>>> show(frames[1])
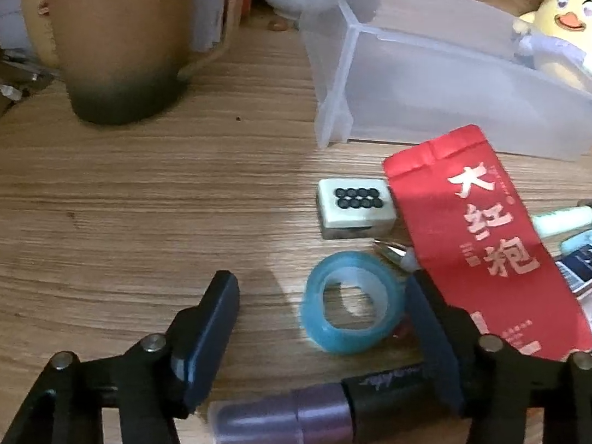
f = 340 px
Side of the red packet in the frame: right.
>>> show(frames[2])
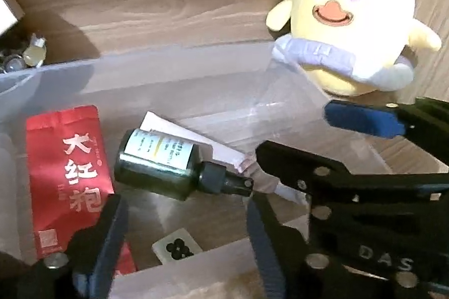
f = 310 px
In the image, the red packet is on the left.
